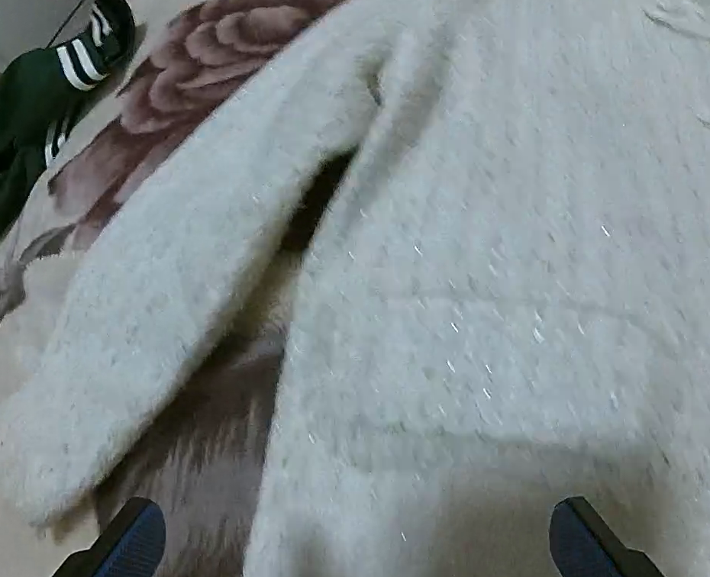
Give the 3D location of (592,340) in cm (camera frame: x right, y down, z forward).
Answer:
(9.4, 1.8, 17.1)

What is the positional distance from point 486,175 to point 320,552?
0.606 feet

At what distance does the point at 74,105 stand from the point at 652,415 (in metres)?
0.600

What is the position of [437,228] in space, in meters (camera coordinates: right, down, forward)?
(0.037, -0.028, 0.214)

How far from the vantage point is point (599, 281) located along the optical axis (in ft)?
0.587

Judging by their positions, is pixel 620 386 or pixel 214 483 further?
pixel 214 483

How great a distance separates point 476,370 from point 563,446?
0.153 ft

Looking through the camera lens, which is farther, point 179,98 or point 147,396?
point 179,98

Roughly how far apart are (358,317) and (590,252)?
106 mm

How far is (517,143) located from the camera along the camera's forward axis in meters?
0.216

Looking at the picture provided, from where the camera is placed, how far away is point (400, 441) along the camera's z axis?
0.180 metres

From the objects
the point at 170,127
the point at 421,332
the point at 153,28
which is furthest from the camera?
the point at 153,28

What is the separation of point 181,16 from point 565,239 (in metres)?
0.498

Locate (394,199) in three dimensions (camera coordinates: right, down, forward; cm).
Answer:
(1.9, -4.3, 22.7)

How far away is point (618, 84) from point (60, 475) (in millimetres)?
398

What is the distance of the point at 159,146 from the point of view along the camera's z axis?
0.351m

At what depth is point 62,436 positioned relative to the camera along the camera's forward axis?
254 millimetres

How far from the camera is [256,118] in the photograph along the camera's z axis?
276 mm

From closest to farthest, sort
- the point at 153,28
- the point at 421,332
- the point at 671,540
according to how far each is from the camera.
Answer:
1. the point at 671,540
2. the point at 421,332
3. the point at 153,28

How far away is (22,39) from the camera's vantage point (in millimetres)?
1087

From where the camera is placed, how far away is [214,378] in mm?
249

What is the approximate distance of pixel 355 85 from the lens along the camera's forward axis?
0.258 metres

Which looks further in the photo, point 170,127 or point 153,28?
point 153,28
